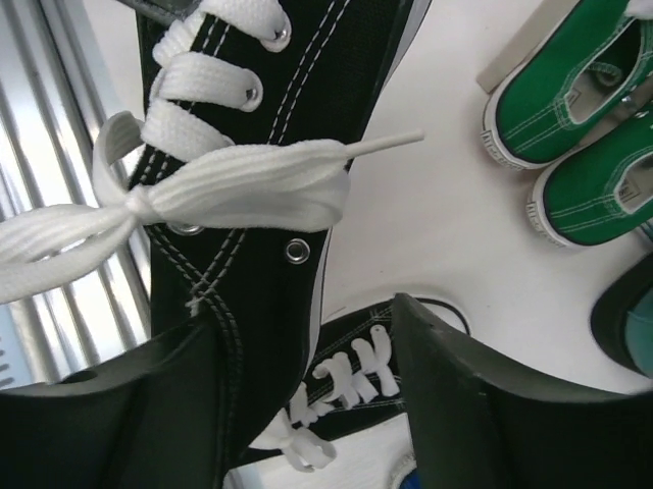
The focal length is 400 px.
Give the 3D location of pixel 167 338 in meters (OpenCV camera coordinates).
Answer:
(-0.039, 0.022, 0.097)

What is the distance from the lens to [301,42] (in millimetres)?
97

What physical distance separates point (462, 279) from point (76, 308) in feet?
1.001

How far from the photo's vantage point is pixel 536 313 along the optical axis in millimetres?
324

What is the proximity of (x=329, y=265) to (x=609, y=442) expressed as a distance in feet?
0.902

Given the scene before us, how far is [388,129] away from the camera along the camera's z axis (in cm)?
32.9

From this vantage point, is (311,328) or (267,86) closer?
(267,86)

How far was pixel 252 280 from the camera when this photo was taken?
0.116 metres

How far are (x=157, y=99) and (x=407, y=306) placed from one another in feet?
0.315

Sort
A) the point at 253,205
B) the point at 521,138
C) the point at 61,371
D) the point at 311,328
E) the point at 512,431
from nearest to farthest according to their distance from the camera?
the point at 512,431
the point at 253,205
the point at 311,328
the point at 521,138
the point at 61,371

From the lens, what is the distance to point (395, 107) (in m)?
0.331

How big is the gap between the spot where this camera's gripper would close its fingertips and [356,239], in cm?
17.6

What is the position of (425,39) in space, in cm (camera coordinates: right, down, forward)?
(8.5, -17.8, 33.7)

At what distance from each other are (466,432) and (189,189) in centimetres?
7.5

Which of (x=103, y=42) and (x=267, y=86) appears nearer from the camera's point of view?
(x=267, y=86)

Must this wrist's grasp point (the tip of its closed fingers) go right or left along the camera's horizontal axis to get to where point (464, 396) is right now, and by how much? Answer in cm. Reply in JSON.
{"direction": "right", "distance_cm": 3.2}

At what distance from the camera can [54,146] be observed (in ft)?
1.034

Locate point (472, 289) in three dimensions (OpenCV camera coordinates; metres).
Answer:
(0.118, 0.034, 0.323)

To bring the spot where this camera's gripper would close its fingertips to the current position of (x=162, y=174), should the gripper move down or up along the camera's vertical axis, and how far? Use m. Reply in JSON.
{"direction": "up", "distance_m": 0.037}

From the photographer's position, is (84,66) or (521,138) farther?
(84,66)

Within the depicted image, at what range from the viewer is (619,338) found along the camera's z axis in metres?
0.294

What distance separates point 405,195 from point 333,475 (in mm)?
227

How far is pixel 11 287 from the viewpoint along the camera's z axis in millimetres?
83

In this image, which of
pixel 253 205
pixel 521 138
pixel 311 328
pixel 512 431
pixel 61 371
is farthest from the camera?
pixel 61 371

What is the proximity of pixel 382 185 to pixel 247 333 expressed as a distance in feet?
0.750

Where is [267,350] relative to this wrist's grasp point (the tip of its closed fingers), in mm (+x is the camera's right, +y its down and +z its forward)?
(-15, 13, -22)

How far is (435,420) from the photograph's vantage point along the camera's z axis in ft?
0.332
